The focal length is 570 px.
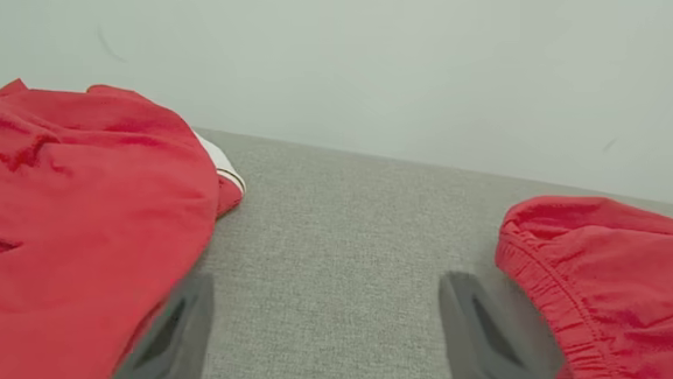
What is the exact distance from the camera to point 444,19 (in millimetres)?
605

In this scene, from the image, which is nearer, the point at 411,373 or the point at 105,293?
the point at 105,293

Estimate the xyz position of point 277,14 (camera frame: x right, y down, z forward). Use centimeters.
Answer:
(-6.4, -18.0, 60.5)

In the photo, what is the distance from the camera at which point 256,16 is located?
0.607 m

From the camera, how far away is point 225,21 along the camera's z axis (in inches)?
23.97

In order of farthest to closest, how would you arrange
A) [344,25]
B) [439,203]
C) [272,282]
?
[344,25]
[439,203]
[272,282]

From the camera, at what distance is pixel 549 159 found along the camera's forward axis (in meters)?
0.663

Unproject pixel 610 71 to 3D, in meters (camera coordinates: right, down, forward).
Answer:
(0.287, -0.124, 0.624)

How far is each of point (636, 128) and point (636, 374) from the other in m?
0.509

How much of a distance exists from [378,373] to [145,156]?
172 mm

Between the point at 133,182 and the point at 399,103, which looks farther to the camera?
the point at 399,103

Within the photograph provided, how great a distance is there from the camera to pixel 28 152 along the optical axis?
0.288 m

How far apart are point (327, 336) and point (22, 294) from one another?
0.404 feet

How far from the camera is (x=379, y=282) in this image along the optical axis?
0.947 feet

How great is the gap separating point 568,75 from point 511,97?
6.2 centimetres

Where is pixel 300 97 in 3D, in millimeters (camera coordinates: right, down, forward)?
(-42, -101, 638)

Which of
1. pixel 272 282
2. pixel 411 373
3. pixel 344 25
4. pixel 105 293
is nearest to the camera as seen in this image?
pixel 105 293

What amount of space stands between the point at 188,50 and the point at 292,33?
0.372ft

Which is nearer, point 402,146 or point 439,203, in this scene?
point 439,203

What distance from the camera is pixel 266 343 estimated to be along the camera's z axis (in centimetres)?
24.0

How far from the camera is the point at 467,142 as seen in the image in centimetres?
65.7

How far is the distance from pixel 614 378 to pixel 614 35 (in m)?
0.495

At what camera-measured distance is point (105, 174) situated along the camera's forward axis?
0.280 metres
